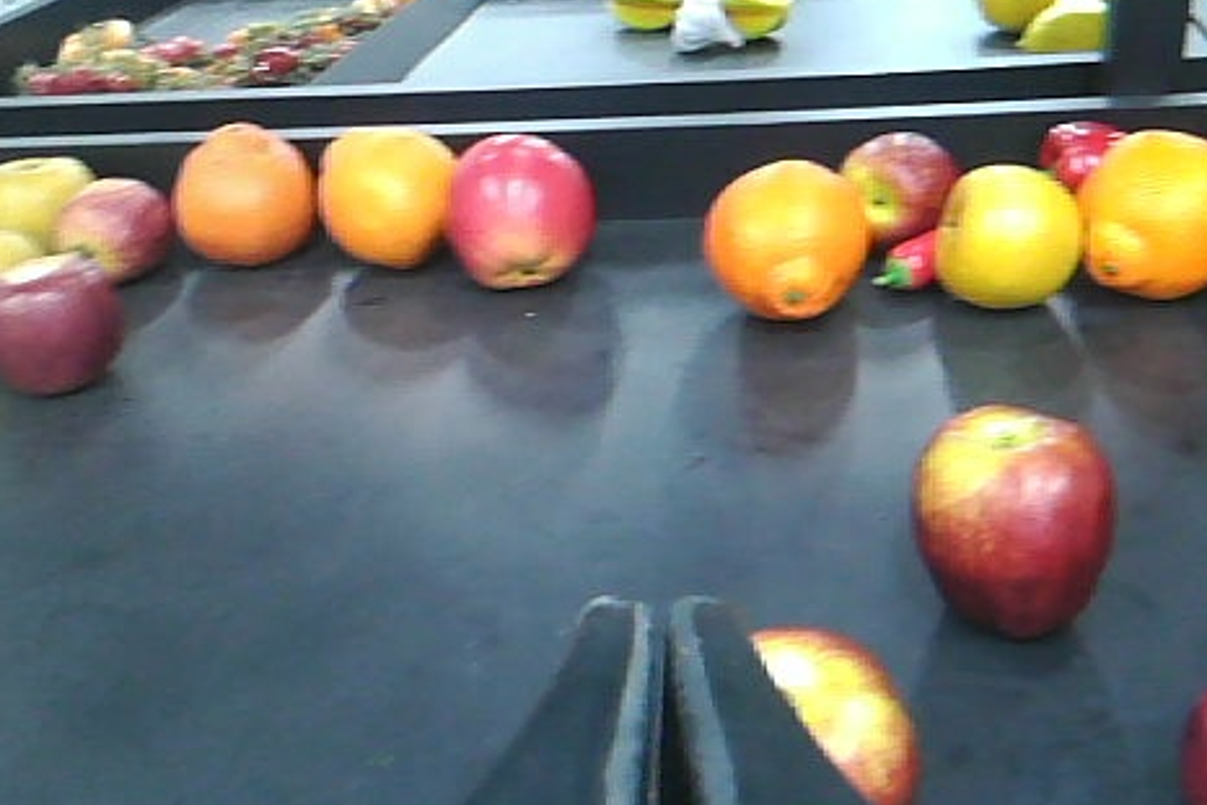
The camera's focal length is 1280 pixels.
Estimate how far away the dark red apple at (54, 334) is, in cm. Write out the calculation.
Physical size ≈ 8.0 cm
Edges: (29, 260), (73, 390)
Size in pixels = sqrt((73 - 29)^2 + (390 - 260)^2) = 137 px
Depth = focal length * physical size / size in pixels = 1280 * 8.0 / 137 = 74.7 cm
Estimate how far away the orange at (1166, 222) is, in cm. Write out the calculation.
Physical size ≈ 9.6 cm
Edges: (1166, 130), (1166, 298)
Size in pixels = 298 - 130 = 168 px
Depth = focal length * physical size / size in pixels = 1280 * 9.6 / 168 = 73.1 cm
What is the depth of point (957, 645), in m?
0.502
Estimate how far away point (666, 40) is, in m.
1.392
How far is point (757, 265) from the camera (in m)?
0.732
